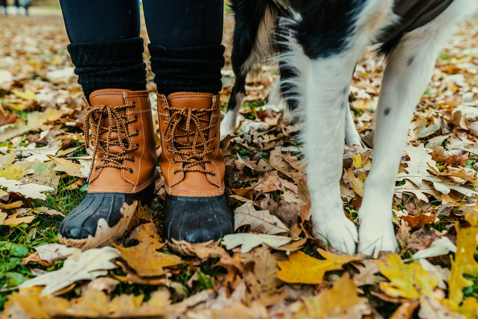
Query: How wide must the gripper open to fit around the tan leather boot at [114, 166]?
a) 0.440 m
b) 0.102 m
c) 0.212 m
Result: b)
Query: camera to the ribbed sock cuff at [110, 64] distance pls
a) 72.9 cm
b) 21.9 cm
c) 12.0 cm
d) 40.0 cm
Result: a)
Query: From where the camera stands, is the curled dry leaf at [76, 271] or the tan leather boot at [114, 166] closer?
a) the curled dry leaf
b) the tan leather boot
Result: a)
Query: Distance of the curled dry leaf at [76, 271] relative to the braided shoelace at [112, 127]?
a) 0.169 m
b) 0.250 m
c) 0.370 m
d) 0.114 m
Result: b)
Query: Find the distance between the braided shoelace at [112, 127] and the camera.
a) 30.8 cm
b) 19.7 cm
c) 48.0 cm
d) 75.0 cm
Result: d)
